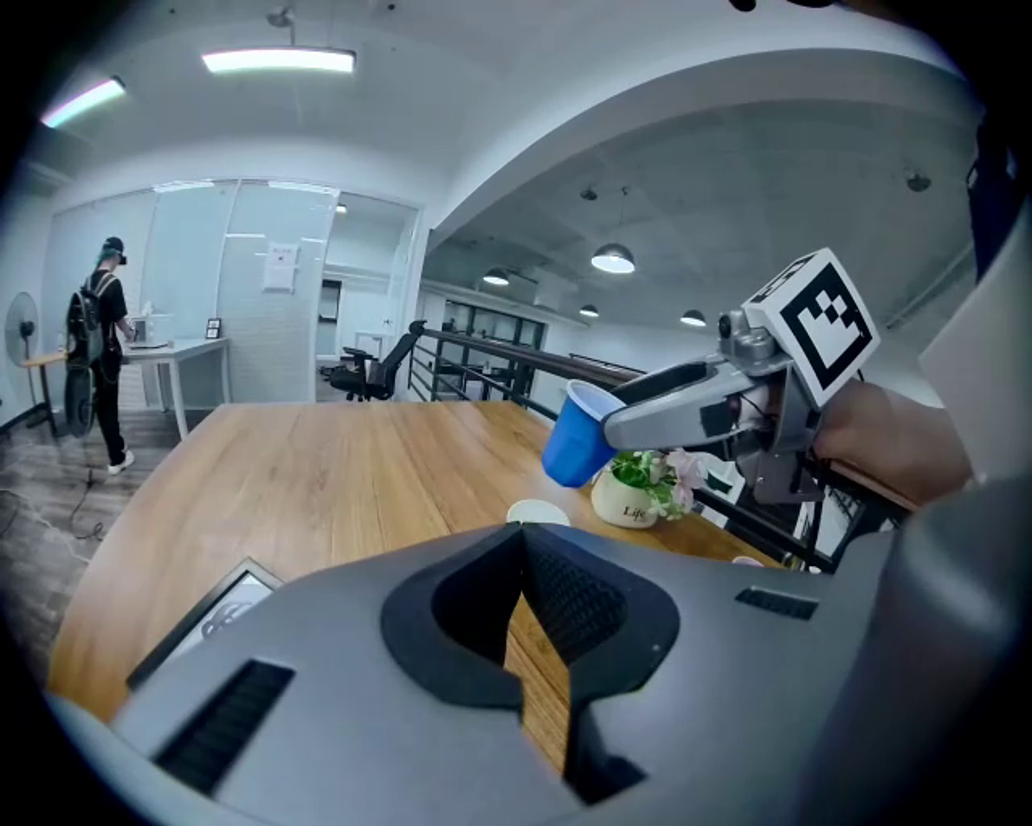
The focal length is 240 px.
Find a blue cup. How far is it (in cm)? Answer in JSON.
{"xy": [576, 434], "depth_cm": 18.1}
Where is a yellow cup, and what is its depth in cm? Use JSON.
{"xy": [534, 513], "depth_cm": 29.4}
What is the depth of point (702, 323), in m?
4.263
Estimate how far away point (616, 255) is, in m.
2.368
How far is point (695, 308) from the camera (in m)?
4.302
